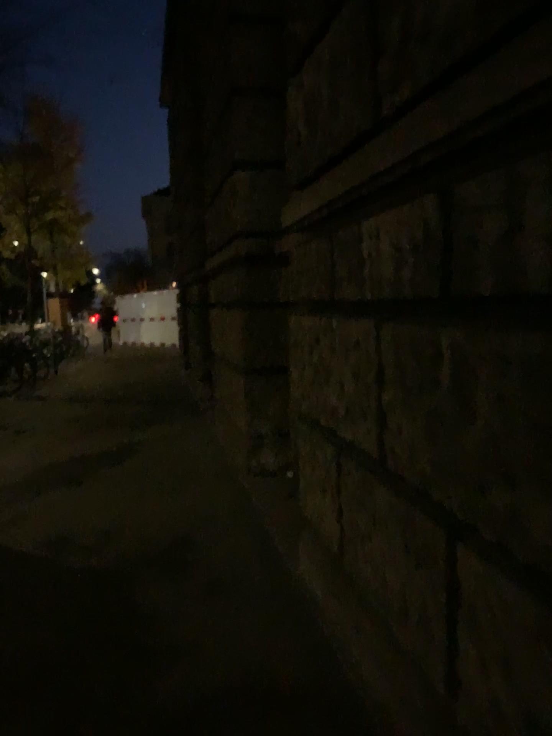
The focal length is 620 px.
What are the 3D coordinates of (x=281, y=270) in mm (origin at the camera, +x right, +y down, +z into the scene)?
(49, -630, 4336)

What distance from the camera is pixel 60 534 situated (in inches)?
145

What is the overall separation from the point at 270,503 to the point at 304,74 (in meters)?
2.59

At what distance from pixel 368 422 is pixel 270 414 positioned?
9.15ft

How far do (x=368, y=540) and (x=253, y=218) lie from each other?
2967 mm

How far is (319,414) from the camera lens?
2617 mm

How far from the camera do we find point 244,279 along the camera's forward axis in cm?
463

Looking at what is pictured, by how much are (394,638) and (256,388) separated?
3005 millimetres

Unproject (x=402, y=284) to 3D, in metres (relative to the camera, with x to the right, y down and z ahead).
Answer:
(0.35, -0.21, 1.71)

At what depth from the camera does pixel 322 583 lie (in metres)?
2.67

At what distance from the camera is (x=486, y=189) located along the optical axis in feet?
4.12

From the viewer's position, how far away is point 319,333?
2.60 metres

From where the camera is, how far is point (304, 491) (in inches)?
112

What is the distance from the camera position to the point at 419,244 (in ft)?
5.18

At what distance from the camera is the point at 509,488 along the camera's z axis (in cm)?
121

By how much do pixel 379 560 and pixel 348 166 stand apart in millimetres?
1247

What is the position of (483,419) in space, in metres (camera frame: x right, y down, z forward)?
(0.44, 0.13, 1.31)

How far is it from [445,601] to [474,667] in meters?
0.17
